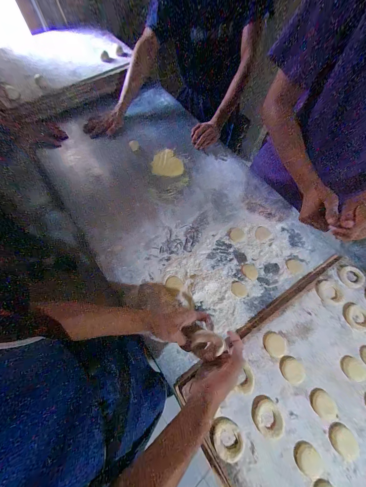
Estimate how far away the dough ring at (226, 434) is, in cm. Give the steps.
Edges: (220, 416), (235, 463)
Physical size ≈ 9.7 cm
Apparent size = sqrt((235 - 220)^2 + (463 - 416)^2) = 49 px
Focal length ≈ 190 px
Distance = focal length * physical size / apparent size = 190 * 9.7 / 49 = 37.6 cm
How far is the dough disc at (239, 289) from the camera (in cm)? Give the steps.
Edges: (230, 290), (247, 290)
Physical size ≈ 4.5 cm
Apparent size = 247 - 230 = 17 px
Distance = focal length * physical size / apparent size = 190 * 4.5 / 17 = 50.3 cm
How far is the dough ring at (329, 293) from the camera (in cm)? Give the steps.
Edges: (316, 292), (341, 292)
Physical size ≈ 6.8 cm
Apparent size = 341 - 316 = 25 px
Distance = focal length * physical size / apparent size = 190 * 6.8 / 25 = 51.7 cm
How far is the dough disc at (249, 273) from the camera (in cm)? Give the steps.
Edges: (251, 264), (251, 280)
Physical size ≈ 4.8 cm
Apparent size = 280 - 264 = 16 px
Distance = focal length * physical size / apparent size = 190 * 4.8 / 16 = 57.0 cm
